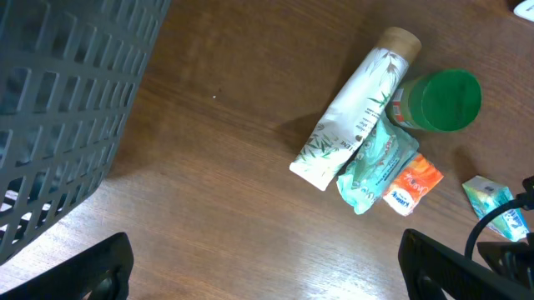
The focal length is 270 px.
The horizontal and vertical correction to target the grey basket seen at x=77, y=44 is 121 millimetres left and 58 millimetres up.
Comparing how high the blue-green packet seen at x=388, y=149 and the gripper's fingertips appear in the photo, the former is higher.
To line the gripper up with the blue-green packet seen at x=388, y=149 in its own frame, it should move 147 millimetres right and 71 millimetres down.
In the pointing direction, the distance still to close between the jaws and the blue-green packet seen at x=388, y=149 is 225 millimetres.
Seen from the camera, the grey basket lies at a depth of 171 millimetres.
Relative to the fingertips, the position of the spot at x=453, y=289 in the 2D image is lower.
